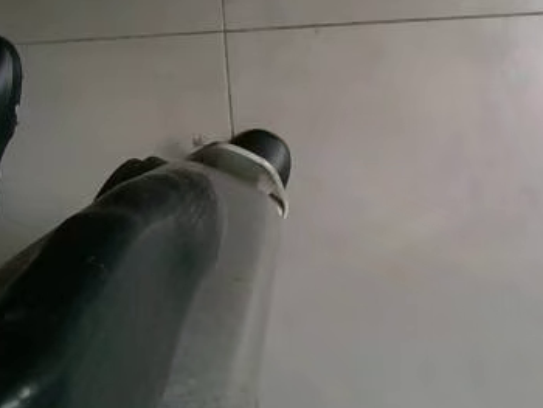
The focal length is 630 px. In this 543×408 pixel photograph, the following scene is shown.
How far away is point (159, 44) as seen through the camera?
63.1cm

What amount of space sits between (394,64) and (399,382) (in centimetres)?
34.0

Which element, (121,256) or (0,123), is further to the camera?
(0,123)

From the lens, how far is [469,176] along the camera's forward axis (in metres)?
0.629

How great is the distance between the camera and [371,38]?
0.612m

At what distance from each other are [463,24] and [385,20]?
79mm

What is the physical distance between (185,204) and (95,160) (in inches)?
23.19

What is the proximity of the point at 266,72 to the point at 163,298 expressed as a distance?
1.838 feet

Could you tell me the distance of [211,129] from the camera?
64.0 cm

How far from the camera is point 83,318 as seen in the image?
6.4 centimetres

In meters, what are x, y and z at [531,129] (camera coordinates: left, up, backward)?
(-0.270, 0.077, -0.617)

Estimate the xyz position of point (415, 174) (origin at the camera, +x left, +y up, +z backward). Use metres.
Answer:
(-0.149, 0.031, -0.633)

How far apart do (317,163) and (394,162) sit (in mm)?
80

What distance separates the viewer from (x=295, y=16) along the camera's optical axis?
61.5cm

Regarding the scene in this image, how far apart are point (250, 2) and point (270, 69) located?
69 millimetres

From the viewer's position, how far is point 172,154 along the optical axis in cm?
64.8

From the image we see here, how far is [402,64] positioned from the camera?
61.4 centimetres

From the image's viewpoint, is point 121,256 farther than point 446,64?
No

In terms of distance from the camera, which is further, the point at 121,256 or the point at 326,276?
the point at 326,276

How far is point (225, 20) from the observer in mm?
622

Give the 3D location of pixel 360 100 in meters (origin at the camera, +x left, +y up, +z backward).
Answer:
(-0.091, 0.106, -0.624)
